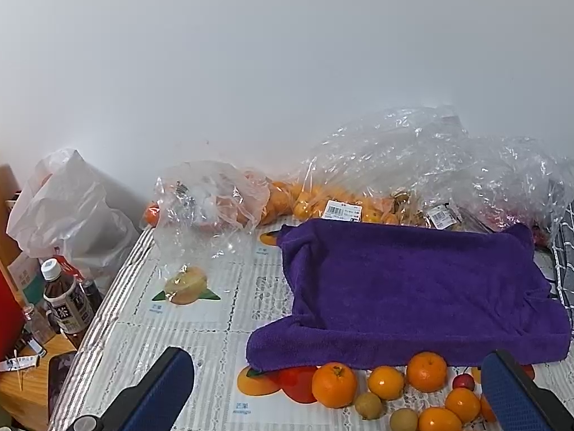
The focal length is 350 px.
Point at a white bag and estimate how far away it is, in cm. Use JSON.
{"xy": [61, 213], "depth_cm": 42.6}
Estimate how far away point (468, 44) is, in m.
0.493
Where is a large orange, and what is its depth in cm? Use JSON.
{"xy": [335, 383], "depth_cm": 29.1}
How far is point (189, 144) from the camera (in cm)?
56.7
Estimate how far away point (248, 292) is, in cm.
41.6
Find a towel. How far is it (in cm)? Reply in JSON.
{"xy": [379, 294], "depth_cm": 42.7}
